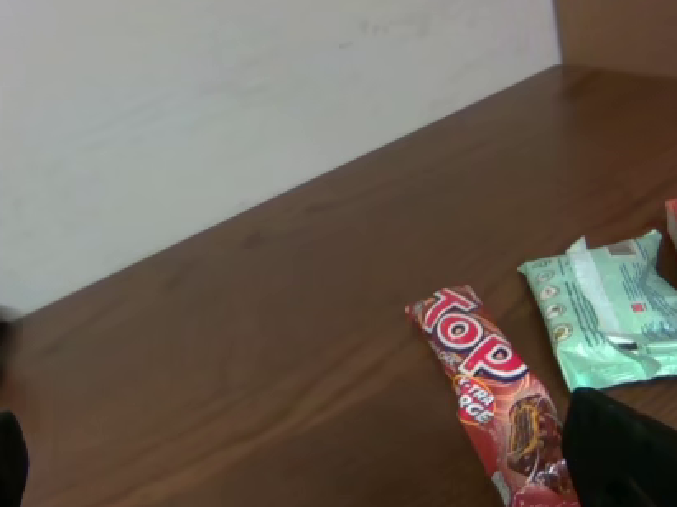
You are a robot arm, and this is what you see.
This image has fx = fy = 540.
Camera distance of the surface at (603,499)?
90 mm
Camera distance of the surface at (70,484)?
336 mm
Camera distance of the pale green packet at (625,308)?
279 mm
